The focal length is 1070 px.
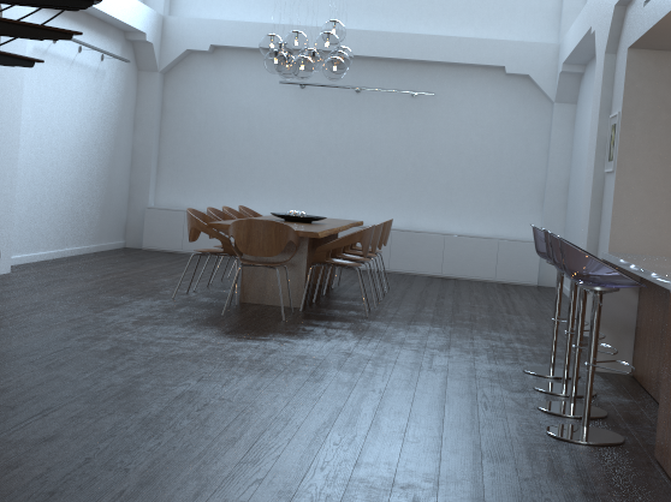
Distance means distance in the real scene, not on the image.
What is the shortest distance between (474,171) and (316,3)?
10.8 feet

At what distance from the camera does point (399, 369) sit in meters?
7.02

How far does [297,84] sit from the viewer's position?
49.4 feet

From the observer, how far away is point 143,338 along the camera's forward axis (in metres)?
7.43

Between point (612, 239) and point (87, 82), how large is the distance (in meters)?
7.28

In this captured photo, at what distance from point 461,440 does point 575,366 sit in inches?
47.4

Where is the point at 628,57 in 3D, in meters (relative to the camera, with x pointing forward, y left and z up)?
(8.75, -2.42, 1.61)

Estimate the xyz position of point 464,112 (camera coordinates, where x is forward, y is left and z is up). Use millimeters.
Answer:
(15043, -1832, 1968)

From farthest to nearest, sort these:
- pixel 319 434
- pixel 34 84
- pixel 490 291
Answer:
pixel 490 291
pixel 34 84
pixel 319 434

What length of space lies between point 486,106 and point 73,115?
5.70 meters

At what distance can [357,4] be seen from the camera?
49.7 ft

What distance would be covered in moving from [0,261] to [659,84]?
642 cm

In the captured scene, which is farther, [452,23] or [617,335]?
[452,23]

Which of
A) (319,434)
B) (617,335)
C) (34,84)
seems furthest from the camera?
(34,84)

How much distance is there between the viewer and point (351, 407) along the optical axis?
5.69m

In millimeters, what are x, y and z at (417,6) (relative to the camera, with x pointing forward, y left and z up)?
(15037, -1169, 3471)

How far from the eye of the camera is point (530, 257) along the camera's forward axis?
14591 mm

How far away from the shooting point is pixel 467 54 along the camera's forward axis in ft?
48.2

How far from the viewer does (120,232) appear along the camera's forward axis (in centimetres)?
1518

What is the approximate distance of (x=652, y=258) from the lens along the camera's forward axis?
7082mm

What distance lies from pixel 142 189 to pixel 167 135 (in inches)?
35.2

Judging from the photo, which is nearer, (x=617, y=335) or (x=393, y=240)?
(x=617, y=335)

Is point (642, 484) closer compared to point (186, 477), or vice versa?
point (186, 477)
